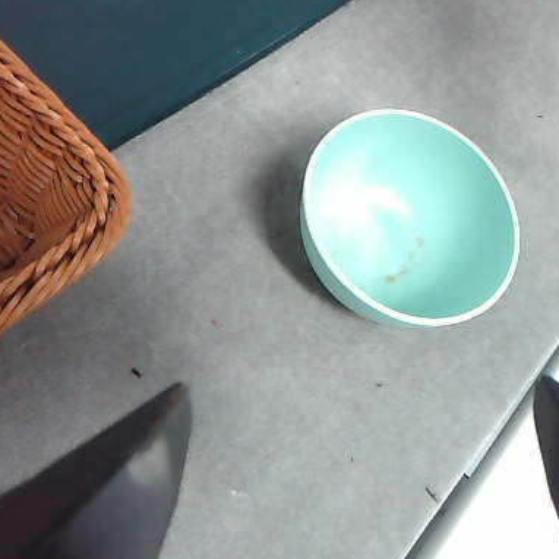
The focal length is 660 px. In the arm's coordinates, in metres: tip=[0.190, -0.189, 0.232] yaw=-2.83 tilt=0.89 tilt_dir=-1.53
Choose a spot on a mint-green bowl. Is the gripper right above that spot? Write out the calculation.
Mint-green bowl: pixel (410, 230)
Going straight down, the gripper lands at: (224, 518)
Error right in the image: about 0.095 m
Error up in the image: about 0.161 m
Image right, in the arm's axes = (cos(yaw), sin(yaw)) = (cos(-2.83), sin(-2.83)) = (-0.952, -0.307)
Image up, in the arm's axes = (-sin(yaw), cos(yaw)) = (0.307, -0.952)
Move = error right * image right + error up * image up = 0.095 * (-0.952, -0.307) + 0.161 * (0.307, -0.952) = (-0.041, -0.182) m
Goal = tip + move = (0.190, -0.189) + (-0.041, -0.182) = (0.149, -0.371) m
Distance to move = sqrt((-0.041)^2 + (-0.182)^2) = 0.187 m
Lined up (within 0.02 m)? 0.187 >= 0.02, so no
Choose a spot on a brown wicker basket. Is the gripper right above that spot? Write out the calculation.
Brown wicker basket: pixel (8, 201)
Going straight down, the gripper lands at: (224, 518)
Error right in the image: about -0.114 m
Error up in the image: about 0.130 m
Image right, in the arm's axes = (cos(yaw), sin(yaw)) = (cos(-2.83), sin(-2.83)) = (-0.952, -0.307)
Image up, in the arm's axes = (-sin(yaw), cos(yaw)) = (0.307, -0.952)
Move = error right * image right + error up * image up = -0.114 * (-0.952, -0.307) + 0.130 * (0.307, -0.952) = (0.148, -0.089) m
Goal = tip + move = (0.190, -0.189) + (0.148, -0.089) = (0.338, -0.278) m
Distance to move = sqrt(0.148^2 + (-0.089)^2) = 0.173 m
Lined up (within 0.02 m)? 0.173 >= 0.02, so no
